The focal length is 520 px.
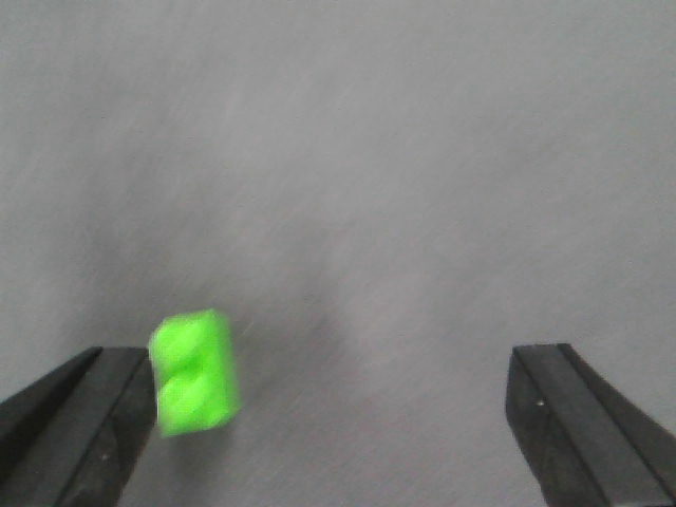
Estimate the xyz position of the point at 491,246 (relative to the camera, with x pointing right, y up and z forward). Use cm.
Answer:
(10.6, -1.0, 33.3)

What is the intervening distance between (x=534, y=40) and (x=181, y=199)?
0.901 feet

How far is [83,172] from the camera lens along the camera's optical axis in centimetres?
37.0

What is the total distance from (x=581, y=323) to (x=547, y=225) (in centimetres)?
6.3

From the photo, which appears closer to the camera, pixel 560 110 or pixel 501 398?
pixel 501 398

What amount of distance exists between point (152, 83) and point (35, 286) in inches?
6.45

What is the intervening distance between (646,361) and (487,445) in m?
0.107

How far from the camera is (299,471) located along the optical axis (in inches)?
12.06

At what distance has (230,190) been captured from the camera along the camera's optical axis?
35.8 cm

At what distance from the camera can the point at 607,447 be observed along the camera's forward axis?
0.261 ft

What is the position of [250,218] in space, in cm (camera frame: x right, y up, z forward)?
(-5.0, 0.8, 35.1)

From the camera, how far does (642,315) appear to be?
31.4 cm

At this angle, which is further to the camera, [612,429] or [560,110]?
[560,110]

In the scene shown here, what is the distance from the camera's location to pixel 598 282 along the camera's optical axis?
322mm

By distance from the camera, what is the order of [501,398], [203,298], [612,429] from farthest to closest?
1. [203,298]
2. [501,398]
3. [612,429]

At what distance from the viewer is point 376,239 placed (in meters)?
0.339

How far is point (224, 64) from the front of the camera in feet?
1.268
